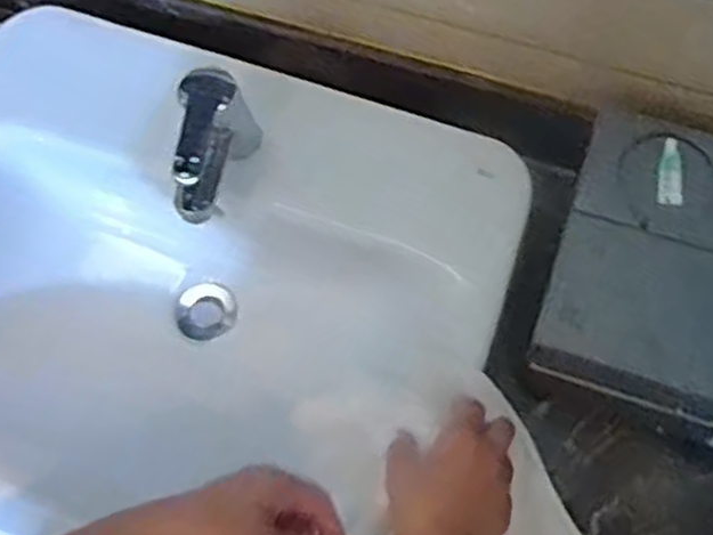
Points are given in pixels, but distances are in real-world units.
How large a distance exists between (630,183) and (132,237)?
0.473 meters

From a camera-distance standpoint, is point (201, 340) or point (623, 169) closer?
point (623, 169)

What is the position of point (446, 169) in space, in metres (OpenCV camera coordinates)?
(0.082, -0.090, 0.813)

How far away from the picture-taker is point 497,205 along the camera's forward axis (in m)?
0.790

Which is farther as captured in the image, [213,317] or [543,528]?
[213,317]

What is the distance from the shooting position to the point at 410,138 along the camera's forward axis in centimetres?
82.3

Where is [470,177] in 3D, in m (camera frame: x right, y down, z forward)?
(0.103, -0.081, 0.801)

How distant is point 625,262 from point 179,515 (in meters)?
0.390

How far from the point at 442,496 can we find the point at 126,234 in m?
0.448

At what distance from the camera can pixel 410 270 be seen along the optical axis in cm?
83.3

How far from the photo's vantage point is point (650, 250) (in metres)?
0.719

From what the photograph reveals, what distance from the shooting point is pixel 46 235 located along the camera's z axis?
868mm

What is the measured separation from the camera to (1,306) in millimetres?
842

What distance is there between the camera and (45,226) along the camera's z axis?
2.852 ft

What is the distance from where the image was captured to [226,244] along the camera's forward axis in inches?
35.41

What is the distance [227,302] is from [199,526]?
1.217 feet

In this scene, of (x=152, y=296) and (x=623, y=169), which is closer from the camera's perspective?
(x=623, y=169)

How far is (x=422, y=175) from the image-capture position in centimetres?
82.3

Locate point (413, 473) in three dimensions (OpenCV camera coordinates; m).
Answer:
(0.039, 0.135, 0.614)

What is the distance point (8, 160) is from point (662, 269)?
23.38 inches

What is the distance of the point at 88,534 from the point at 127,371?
355mm
